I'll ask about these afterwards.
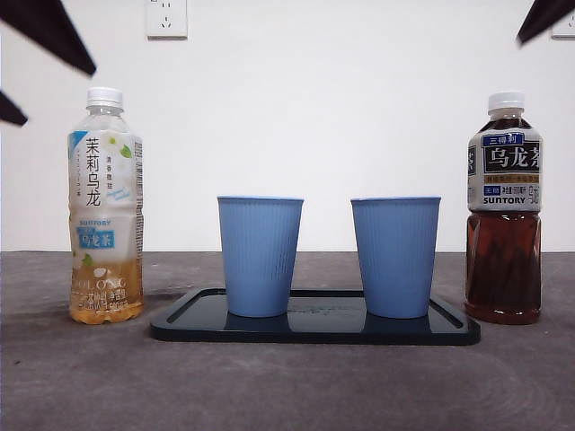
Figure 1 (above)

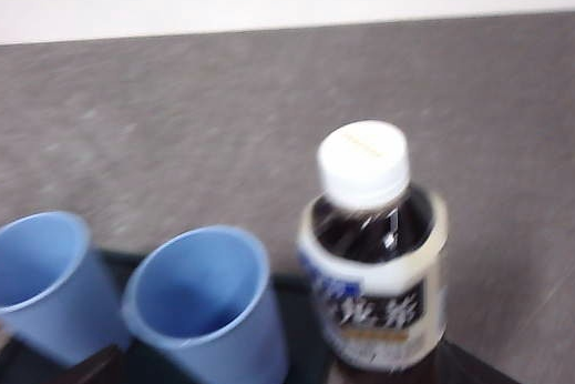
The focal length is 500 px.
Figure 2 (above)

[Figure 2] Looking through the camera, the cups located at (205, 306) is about 342 millimeters away.
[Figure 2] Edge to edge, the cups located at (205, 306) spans 110 millimeters.
